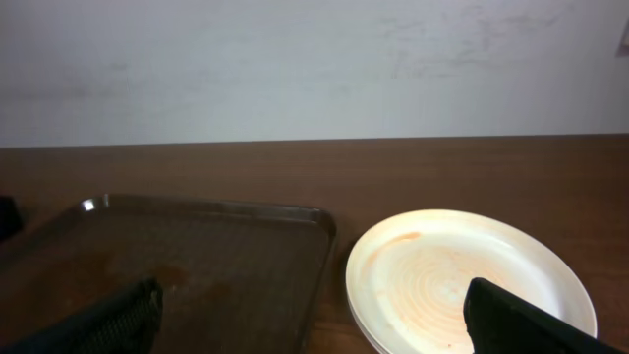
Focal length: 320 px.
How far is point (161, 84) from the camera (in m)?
0.640
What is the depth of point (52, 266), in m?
0.374
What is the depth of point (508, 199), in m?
0.401
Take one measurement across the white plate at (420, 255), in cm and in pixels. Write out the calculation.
Real size ≈ 18.6 cm
Opposite edges: (346, 282), (579, 282)
Apparent size = 579 - 346 = 233 px
